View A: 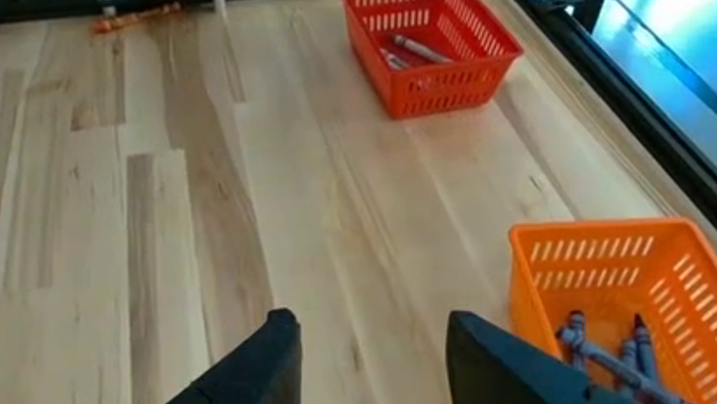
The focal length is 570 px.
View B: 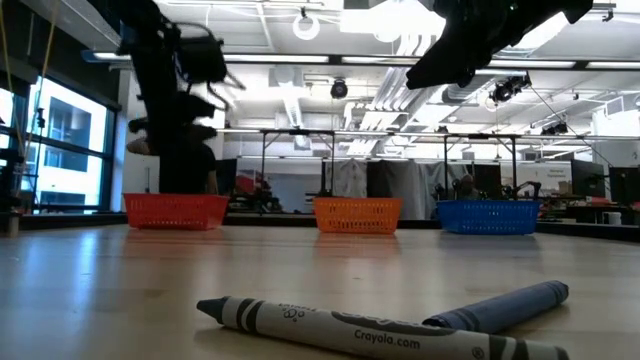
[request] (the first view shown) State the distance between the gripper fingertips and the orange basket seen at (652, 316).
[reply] 30.6 centimetres.
